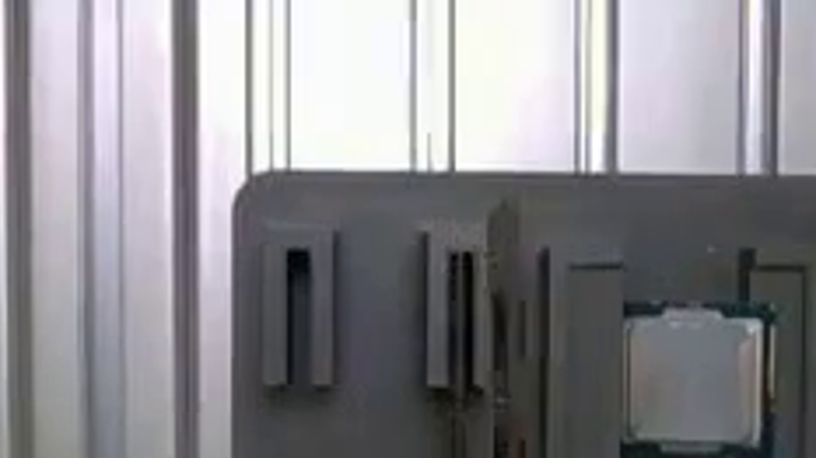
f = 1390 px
<question>What's the range from the camera to the square silver processor chip at column 698, row 358?
A: 0.612m B: 0.316m C: 1.184m</question>
<answer>B: 0.316m</answer>
<question>Estimate the square silver processor chip at column 698, row 358's real width, not how big it looks in the image.
A: 0.033m B: 0.022m</question>
<answer>A: 0.033m</answer>
